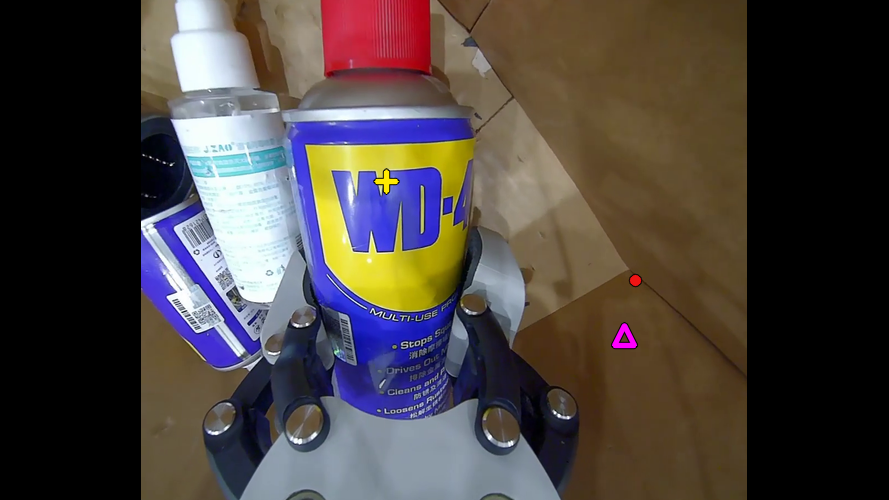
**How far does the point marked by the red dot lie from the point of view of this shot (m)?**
approximately 0.153 metres

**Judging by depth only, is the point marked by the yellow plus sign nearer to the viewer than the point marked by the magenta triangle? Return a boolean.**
true

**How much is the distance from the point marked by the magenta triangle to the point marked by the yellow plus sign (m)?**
approximately 0.140 metres

